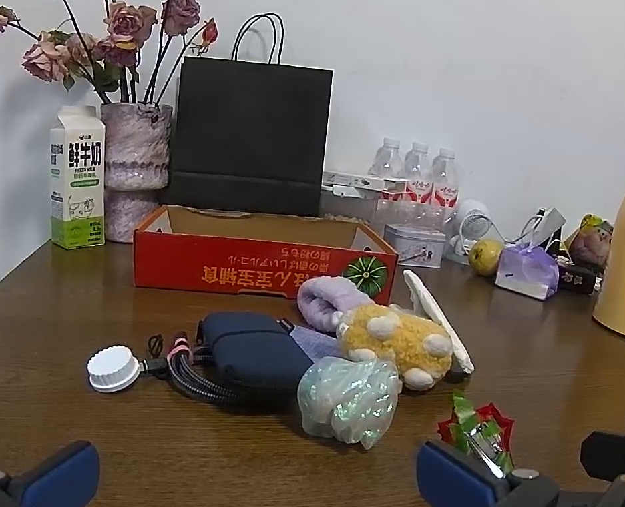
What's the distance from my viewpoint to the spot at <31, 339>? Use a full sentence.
The depth of the spot at <31, 339> is 0.409 metres.
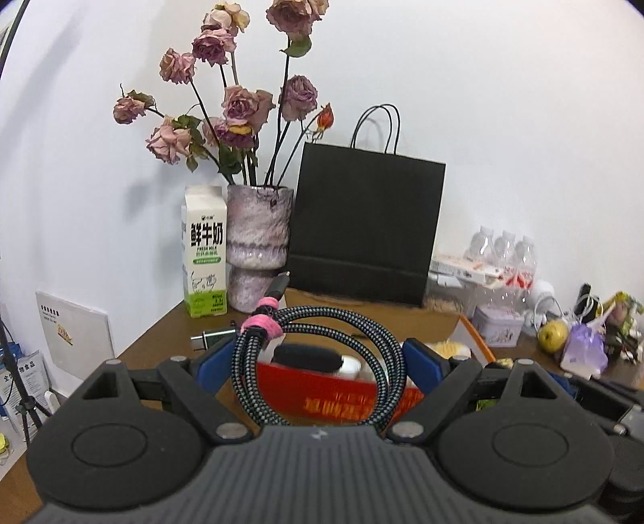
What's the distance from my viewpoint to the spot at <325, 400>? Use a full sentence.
The depth of the spot at <325, 400> is 0.300 metres.
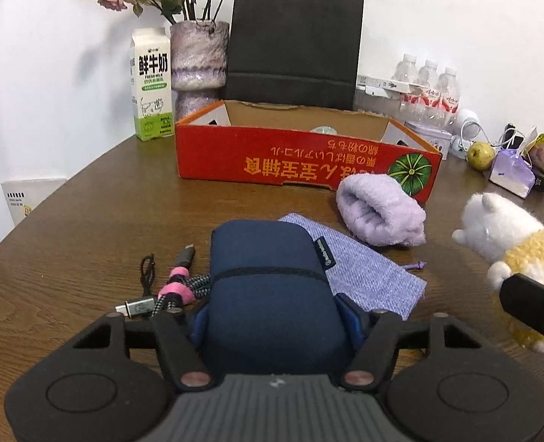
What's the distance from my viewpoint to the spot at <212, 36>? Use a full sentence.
The depth of the spot at <212, 36> is 0.446 metres.
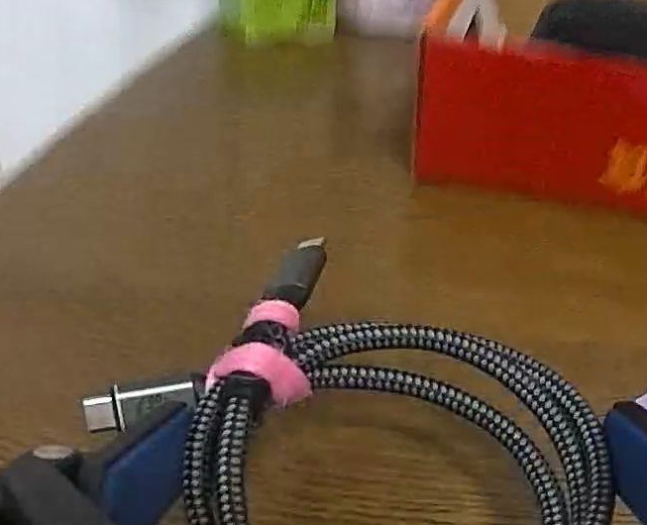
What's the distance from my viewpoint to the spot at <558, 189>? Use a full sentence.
The depth of the spot at <558, 189> is 0.317 metres.
